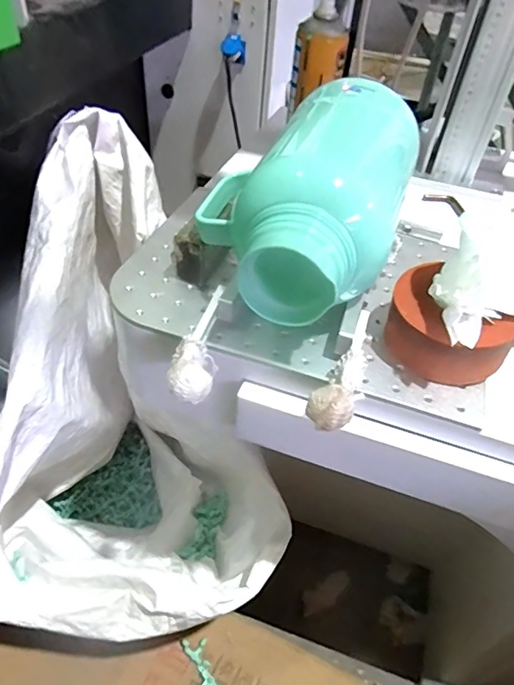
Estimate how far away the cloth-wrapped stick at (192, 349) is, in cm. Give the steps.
Opposite edges: (220, 285), (183, 400)
Actual size ≈ 9.7 cm
Apparent size = √((220 - 183)² + (400 - 285)²) = 121 px
Focal length ≈ 480 px
Distance from the camera = focal length · actual size / apparent size = 480 · 9.7 / 121 = 38.5 cm
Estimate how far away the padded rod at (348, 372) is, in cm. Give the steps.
Opposite edges: (369, 312), (307, 417)
Actual size ≈ 9.4 cm
Apparent size = √((369 - 307)² + (417 - 312)²) = 122 px
Distance from the camera = focal length · actual size / apparent size = 480 · 9.4 / 122 = 37.0 cm
